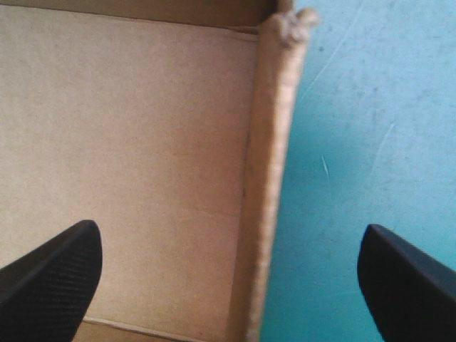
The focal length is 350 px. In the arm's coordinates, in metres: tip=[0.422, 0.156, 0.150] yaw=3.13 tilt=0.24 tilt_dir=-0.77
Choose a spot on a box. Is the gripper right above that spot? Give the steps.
Box: at (146, 110)
Going straight down, the gripper lands at: (250, 193)
Offset right in the image ~ -0.054 m
Offset up in the image ~ 0.041 m
Image right, in the arm's axes = (cos(yaw), sin(yaw)) = (cos(3.13), sin(3.13)) = (-1.000, 0.012)
Image up, in the arm's axes = (-sin(yaw), cos(yaw)) = (-0.012, -1.000)
Move = offset right * image right + offset up * image up = -0.054 * (-1.000, 0.012) + 0.041 * (-0.012, -1.000) = (0.054, -0.042) m
Target = tip + move = (0.422, 0.156) + (0.054, -0.042) = (0.476, 0.114) m
Length of the move = sqrt(0.054**2 + (-0.042)**2) = 0.068 m
Lined up (within 0.02 m)? 0.068 >= 0.02, so no
